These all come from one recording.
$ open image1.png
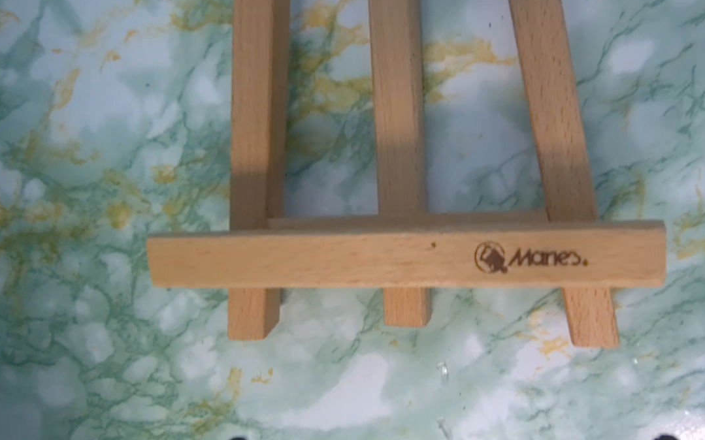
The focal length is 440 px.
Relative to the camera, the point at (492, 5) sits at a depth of 17.8 cm.
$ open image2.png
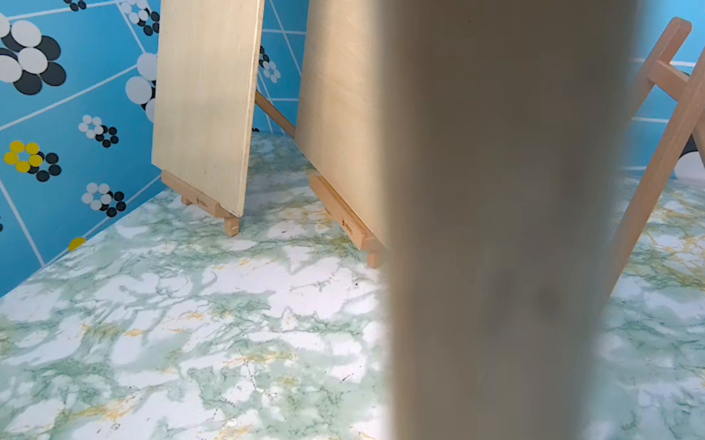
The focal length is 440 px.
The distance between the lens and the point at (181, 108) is 72.9 cm.
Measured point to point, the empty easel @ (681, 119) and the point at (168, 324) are 58.0 cm apart.
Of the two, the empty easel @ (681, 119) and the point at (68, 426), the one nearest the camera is the empty easel @ (681, 119).
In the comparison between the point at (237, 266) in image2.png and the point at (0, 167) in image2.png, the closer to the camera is the point at (237, 266) in image2.png.
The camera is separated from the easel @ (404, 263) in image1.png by 15.3 cm.
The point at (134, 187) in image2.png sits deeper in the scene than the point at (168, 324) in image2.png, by 32.2 cm.
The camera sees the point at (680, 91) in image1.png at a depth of 15.3 cm.
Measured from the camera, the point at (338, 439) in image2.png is 39.9 cm away.
